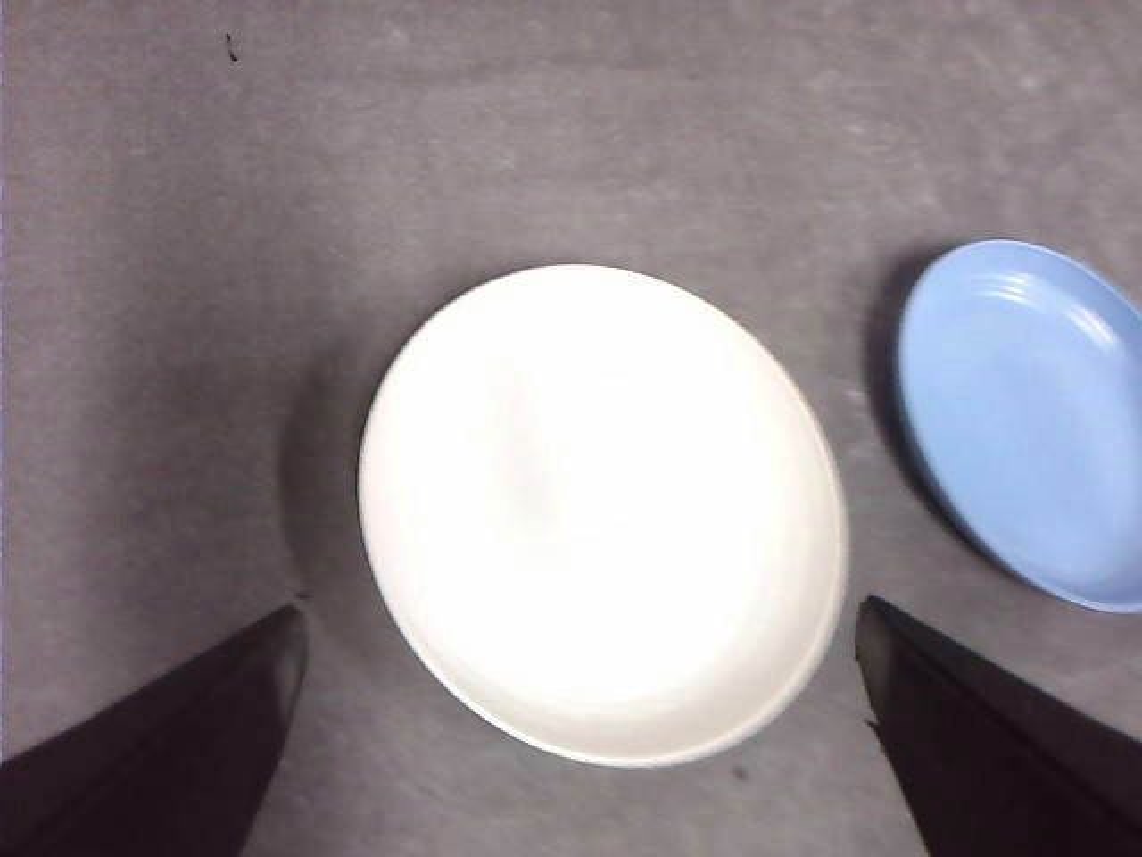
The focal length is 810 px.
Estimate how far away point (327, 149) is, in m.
0.364
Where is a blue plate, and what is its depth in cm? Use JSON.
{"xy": [1021, 343], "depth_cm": 45.2}
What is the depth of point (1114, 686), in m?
0.398
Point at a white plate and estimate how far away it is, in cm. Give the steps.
Position in the image: (604, 507)
Edge pixels: (602, 268), (602, 763)
Size in pixels = 763 - 268 = 495 px
Real size: about 20.2 cm
Distance = focal length * real size / size in pixels = 810 * 20.2 / 495 = 33.1 cm
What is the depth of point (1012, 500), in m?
0.410
